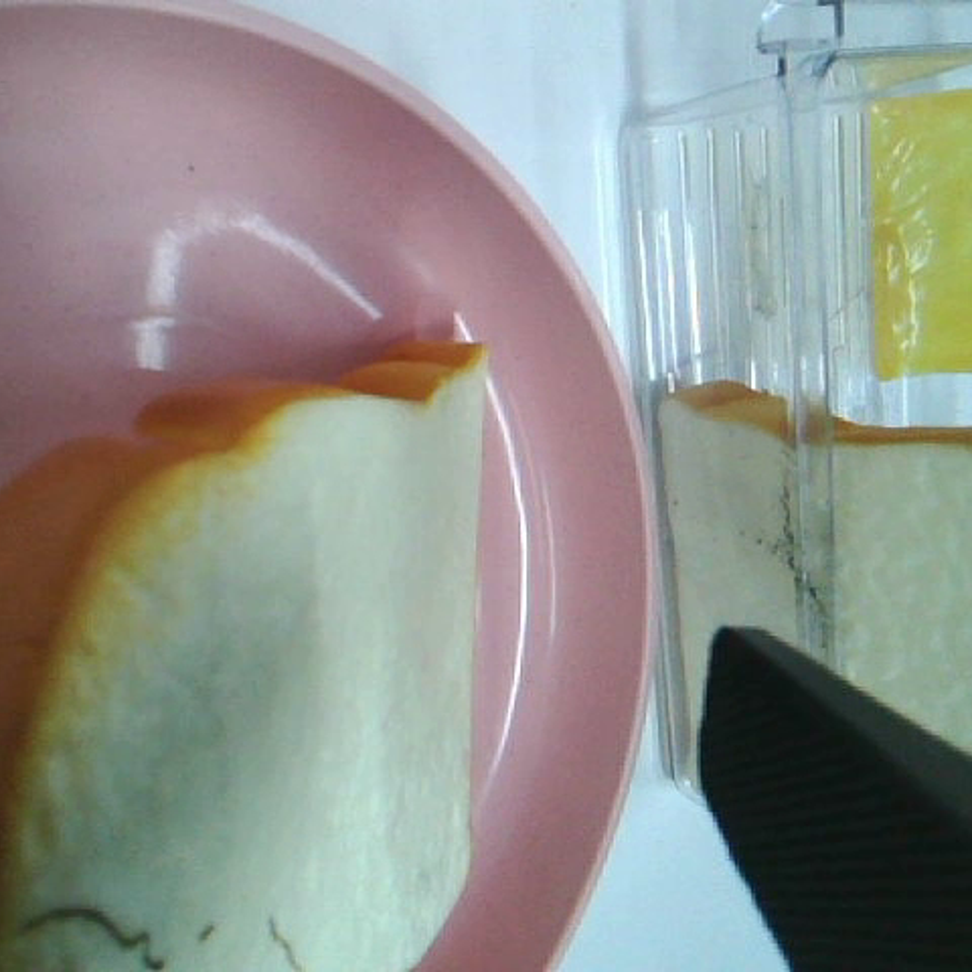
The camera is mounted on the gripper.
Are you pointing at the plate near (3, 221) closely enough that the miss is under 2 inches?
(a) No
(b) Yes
(a) No
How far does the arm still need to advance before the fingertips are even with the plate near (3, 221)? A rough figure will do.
2 inches.
